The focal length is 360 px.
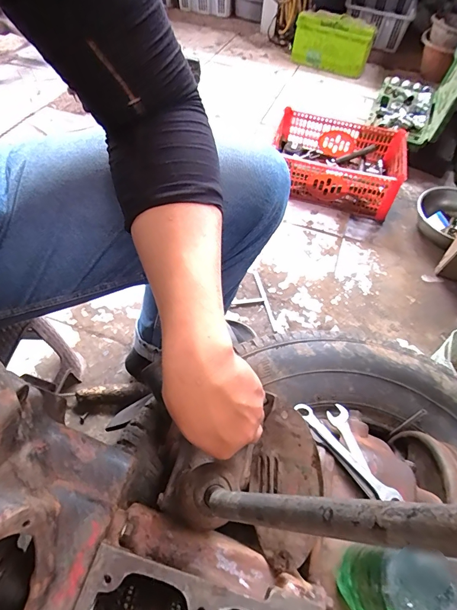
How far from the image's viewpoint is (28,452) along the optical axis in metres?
0.34

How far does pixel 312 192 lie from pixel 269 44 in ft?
2.91

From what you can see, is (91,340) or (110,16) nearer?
(110,16)

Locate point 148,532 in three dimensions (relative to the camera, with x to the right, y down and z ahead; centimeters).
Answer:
(-8.1, 23.1, 36.9)

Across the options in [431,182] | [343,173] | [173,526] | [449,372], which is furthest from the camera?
[431,182]

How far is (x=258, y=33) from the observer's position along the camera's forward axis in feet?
5.08

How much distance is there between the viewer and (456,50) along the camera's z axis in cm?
120.8

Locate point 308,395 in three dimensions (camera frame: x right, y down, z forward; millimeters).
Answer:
(131, 149, 594)

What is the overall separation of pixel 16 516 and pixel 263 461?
0.25 metres

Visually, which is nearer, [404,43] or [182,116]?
[182,116]

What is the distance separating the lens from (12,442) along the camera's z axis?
0.32m

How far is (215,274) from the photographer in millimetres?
317

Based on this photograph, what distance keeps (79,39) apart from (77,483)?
387 mm

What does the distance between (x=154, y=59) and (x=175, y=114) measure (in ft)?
0.14

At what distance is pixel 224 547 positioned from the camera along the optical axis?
0.37 m

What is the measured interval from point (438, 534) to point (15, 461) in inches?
13.53

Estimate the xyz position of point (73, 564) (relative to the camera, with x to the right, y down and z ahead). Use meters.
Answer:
(-0.137, 0.229, 0.320)

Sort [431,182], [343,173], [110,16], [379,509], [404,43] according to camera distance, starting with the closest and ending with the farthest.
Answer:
[379,509] < [110,16] < [343,173] < [431,182] < [404,43]

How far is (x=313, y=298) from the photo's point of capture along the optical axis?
92.2cm

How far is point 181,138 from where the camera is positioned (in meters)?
0.31

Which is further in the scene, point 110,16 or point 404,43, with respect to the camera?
point 404,43

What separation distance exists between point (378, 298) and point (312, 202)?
14.32 inches

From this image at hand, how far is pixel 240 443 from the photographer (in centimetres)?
32.2
